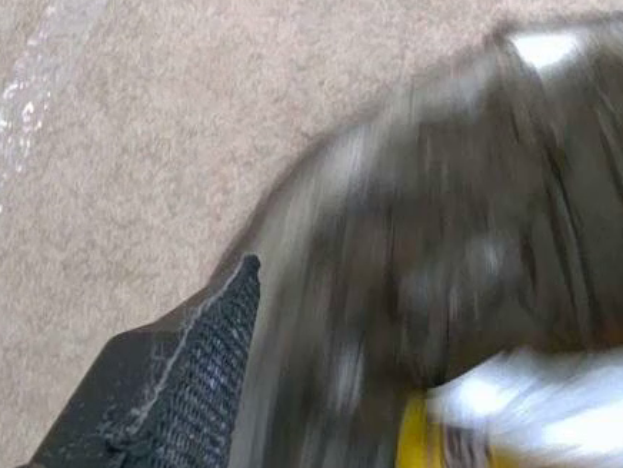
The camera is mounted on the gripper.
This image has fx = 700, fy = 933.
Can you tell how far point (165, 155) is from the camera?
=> 560 mm
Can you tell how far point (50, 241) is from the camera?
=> 528 mm
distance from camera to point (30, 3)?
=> 645 mm
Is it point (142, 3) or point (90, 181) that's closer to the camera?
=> point (90, 181)
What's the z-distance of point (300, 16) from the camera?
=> 631 mm
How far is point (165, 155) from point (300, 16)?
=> 160 mm
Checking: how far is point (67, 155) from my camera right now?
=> 564 mm
